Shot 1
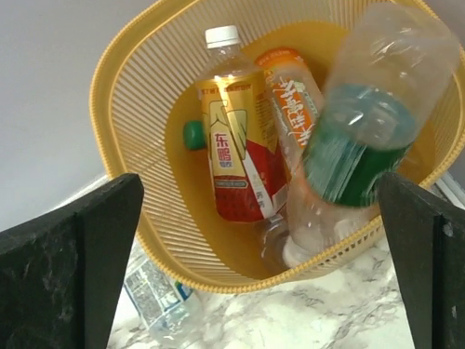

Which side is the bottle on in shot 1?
right
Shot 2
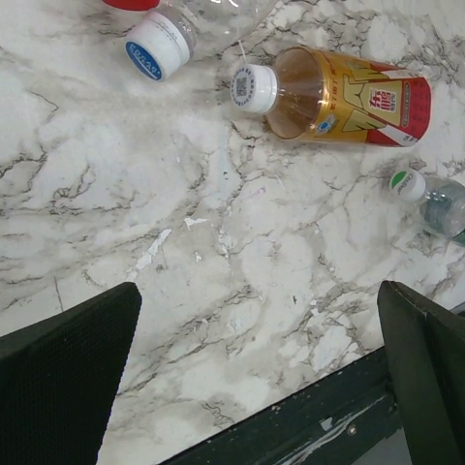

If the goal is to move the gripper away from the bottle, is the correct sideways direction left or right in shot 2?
left
